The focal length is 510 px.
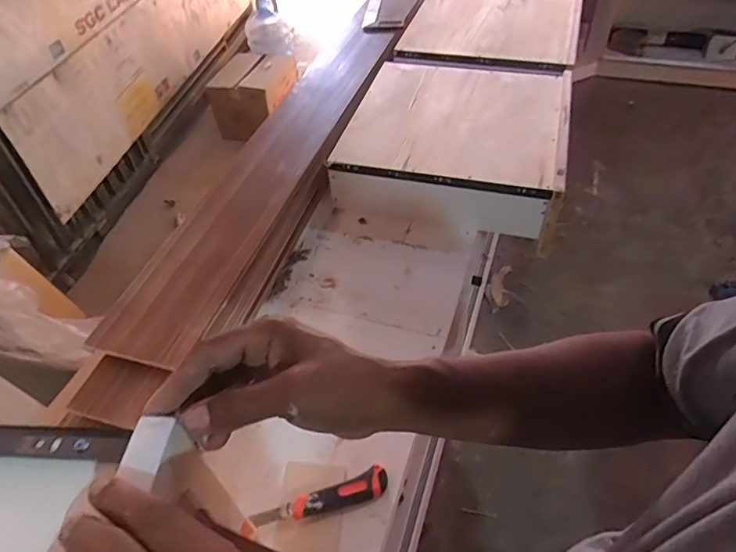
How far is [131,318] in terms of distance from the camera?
802mm

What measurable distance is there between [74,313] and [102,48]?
1.316 metres

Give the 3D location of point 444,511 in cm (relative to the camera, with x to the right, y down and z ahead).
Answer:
(21.9, 67.2, 144.6)

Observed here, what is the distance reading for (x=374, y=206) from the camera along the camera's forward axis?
1116 millimetres

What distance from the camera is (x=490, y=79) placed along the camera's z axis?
4.245ft

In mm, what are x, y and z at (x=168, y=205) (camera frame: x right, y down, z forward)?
(-989, -351, 2518)

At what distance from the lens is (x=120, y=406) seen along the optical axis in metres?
0.772

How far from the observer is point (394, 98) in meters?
1.232

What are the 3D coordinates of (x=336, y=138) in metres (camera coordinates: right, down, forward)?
(-0.071, -0.313, 1.150)

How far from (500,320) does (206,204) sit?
1.284 m

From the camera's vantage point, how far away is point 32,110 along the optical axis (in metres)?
1.999

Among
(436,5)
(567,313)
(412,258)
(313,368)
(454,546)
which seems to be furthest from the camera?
(567,313)

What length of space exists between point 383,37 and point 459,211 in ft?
2.539

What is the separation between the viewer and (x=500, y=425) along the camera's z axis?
14.09 inches

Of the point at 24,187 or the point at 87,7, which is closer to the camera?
the point at 24,187

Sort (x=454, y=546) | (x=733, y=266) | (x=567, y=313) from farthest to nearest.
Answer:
(x=733, y=266) > (x=567, y=313) > (x=454, y=546)

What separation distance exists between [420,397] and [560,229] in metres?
2.156

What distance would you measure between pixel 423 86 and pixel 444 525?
1192 mm

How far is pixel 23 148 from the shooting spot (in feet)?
6.442

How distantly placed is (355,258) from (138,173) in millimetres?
2062

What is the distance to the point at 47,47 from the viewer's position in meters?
2.063

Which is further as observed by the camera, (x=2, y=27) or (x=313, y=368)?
(x=2, y=27)

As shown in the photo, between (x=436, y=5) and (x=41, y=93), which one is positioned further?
(x=41, y=93)
